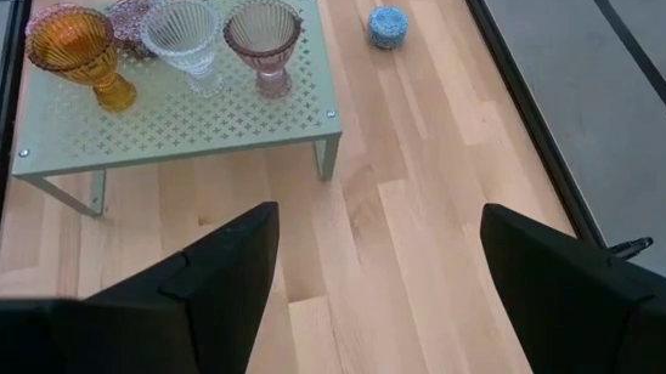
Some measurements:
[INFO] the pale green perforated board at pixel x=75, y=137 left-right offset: 28.1 centimeters left
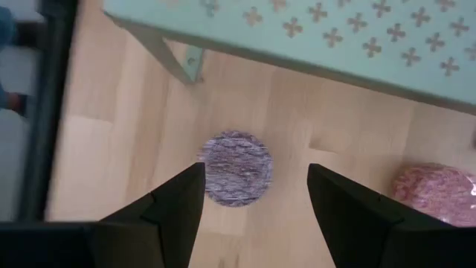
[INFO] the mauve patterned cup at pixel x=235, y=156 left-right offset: 1.2 centimeters left
